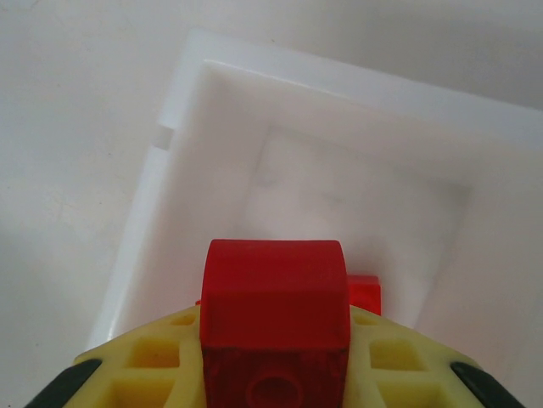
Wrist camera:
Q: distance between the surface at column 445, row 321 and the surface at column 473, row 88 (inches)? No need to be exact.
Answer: 4
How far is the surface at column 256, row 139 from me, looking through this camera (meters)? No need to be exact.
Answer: 0.18
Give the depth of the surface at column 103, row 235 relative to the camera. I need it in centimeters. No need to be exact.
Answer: 20
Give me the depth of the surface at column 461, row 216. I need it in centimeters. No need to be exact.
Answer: 15
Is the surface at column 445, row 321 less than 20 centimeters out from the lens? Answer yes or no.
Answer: Yes
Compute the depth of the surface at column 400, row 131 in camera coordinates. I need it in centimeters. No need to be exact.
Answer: 16
